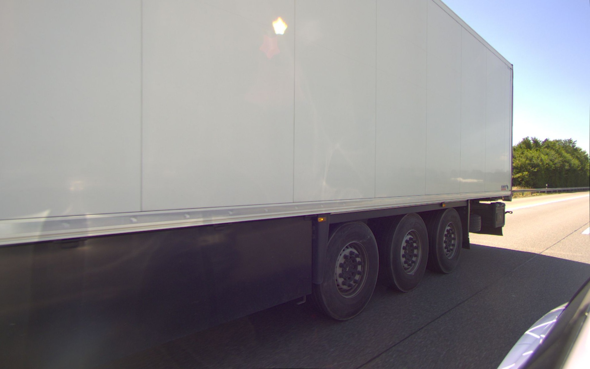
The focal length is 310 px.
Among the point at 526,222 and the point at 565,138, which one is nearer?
the point at 526,222

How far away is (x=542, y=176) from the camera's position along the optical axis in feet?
150

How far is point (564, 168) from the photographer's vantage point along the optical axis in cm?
5362

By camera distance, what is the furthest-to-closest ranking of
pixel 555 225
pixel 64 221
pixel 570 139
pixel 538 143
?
pixel 570 139, pixel 538 143, pixel 555 225, pixel 64 221

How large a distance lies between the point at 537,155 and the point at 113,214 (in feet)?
193

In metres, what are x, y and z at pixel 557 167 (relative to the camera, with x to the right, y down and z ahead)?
(44.81, -2.15, 51.22)

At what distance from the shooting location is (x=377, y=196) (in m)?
3.28

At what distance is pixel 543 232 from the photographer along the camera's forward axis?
8935mm

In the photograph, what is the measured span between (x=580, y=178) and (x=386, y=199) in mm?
96121

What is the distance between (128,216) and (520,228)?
1141 centimetres

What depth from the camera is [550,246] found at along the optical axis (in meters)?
7.01

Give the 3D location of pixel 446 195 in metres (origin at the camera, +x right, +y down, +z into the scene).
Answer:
(2.31, 0.21, 4.56)

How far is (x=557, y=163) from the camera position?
50591 mm

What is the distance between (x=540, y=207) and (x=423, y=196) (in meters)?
18.6

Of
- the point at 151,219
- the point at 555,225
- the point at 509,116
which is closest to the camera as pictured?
the point at 151,219

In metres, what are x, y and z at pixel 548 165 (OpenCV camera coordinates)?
(40.27, -2.26, 47.69)

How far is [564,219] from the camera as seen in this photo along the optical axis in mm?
12055

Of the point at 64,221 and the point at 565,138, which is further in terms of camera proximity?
the point at 565,138

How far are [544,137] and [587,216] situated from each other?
5399cm

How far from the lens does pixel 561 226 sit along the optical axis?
1008 cm

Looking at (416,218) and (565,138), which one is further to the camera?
(565,138)

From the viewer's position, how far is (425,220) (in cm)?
541

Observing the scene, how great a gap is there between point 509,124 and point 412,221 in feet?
9.55
